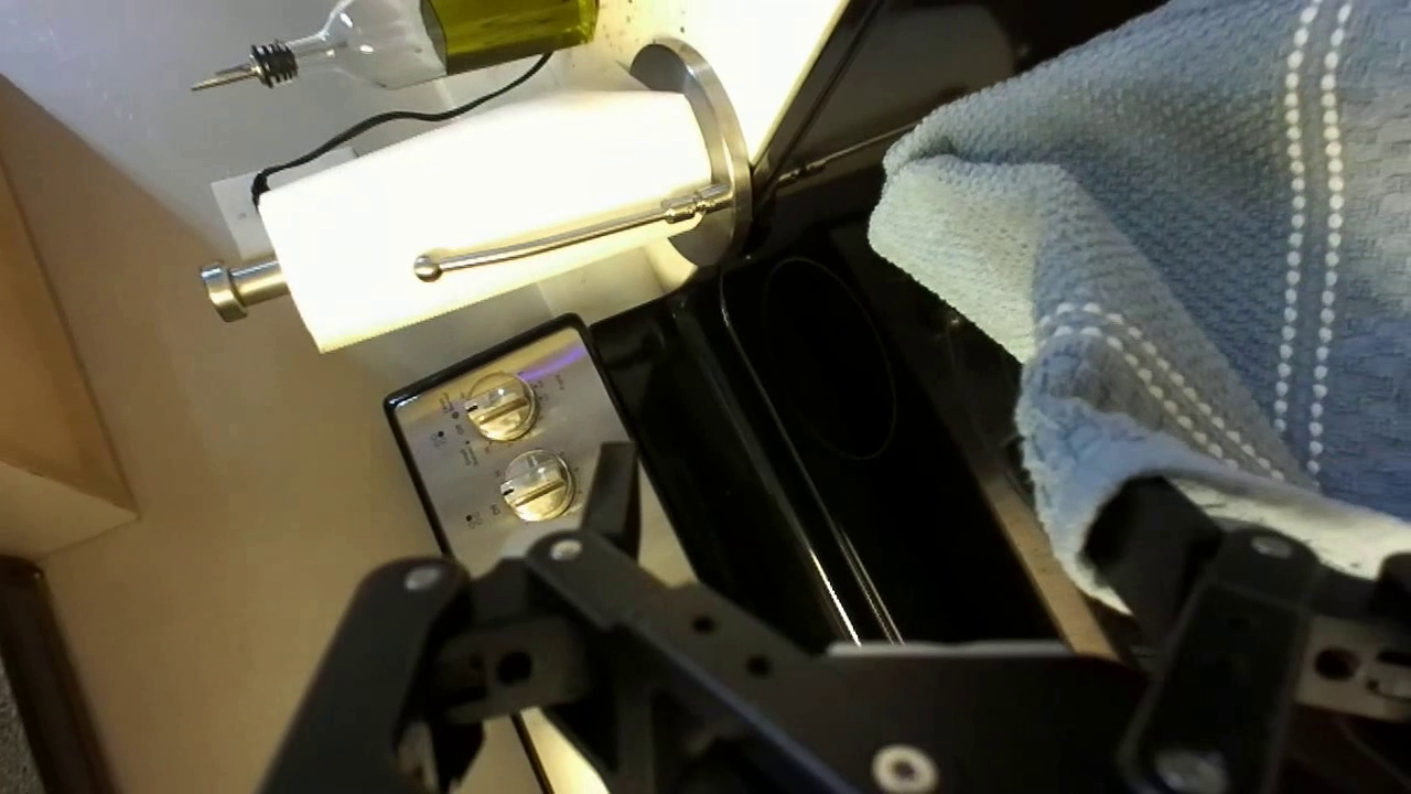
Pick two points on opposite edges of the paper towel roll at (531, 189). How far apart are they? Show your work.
True size ≈ 28.0 cm
Edges: (284, 274), (699, 133)
Size in the image = √((699 − 284)² + (274 − 133)²) = 438 px
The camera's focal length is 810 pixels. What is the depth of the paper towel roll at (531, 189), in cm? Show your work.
Depth = focal length × true size ÷ size in the image = 810 × 28.0 ÷ 438 = 51.8 cm
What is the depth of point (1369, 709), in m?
0.114
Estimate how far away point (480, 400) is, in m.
0.605
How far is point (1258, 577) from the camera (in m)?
0.109
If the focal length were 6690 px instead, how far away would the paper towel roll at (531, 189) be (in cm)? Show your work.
Depth = focal length × true size ÷ size in the image = 6690 × 28.0 ÷ 438 = 427.7 cm
